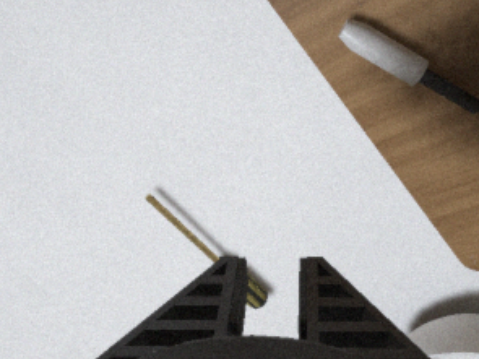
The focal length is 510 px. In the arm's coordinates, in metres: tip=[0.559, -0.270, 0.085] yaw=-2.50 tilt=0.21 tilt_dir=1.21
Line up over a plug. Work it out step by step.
Plug: at (403, 62)
Going straight down, the gripper lands at: (324, 92)
Offset right in the image ≈ 0.032 m
Offset up in the image ≈ 0.025 m
Image right, in the arm's axes = (cos(yaw), sin(yaw)) = (cos(-2.50), sin(-2.50)) = (-0.801, -0.598)
Image up, in the arm's axes = (-sin(yaw), cos(yaw)) = (0.598, -0.801)
Move = offset right * image right + offset up * image up = 0.032 * (-0.801, -0.598) + 0.025 * (0.598, -0.801) = (-0.011, -0.039) m
New position = tip + move = (0.559, -0.270) + (-0.011, -0.039) = (0.548, -0.309) m
Length of the move = sqrt((-0.011)^2 + (-0.039)^2) = 0.041 m
Already lined up (within 0.02 m)? 0.041 >= 0.02, so no
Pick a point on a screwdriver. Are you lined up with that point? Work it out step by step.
Screwdriver: at (255, 288)
Going straight down, the gripper lands at: (324, 92)
Offset right in the image ≈ -0.039 m
Offset up in the image ≈ -0.151 m
Image right, in the arm's axes = (cos(yaw), sin(yaw)) = (cos(-2.50), sin(-2.50)) = (-0.801, -0.598)
Image up, in the arm's axes = (-sin(yaw), cos(yaw)) = (0.598, -0.801)
Move = offset right * image right + offset up * image up = -0.039 * (-0.801, -0.598) + (-0.151) * (0.598, -0.801) = (-0.059, 0.144) m
New position = tip + move = (0.559, -0.270) + (-0.059, 0.144) = (0.500, -0.126) m
Length of the move = sqrt((-0.059)^2 + 0.144^2) = 0.156 m
Lined up (within 0.02 m)? 0.156 >= 0.02, so no
